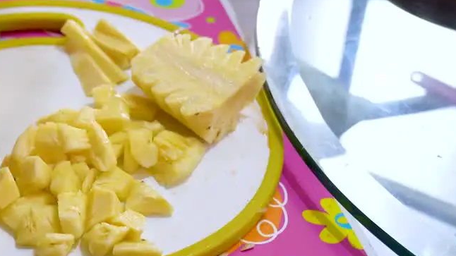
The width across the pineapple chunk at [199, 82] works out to 57 mm.
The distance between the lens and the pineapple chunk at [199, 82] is 798 mm.
